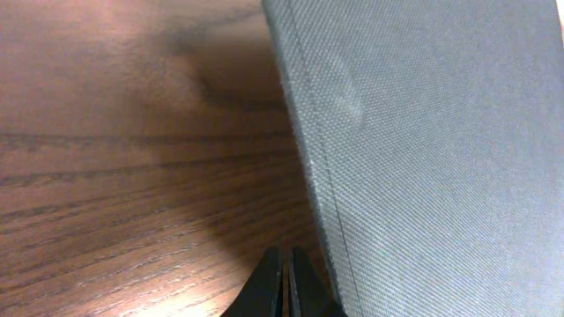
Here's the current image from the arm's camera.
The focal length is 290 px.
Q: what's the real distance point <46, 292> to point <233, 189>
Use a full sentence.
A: Going straight from point <46, 292> to point <233, 189> covers 82 millimetres.
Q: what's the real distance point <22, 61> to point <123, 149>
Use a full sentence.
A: Going straight from point <22, 61> to point <123, 149> covers 49 millimetres.
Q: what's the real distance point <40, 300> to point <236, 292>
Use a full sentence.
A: Going straight from point <40, 300> to point <236, 292> covers 75 millimetres.
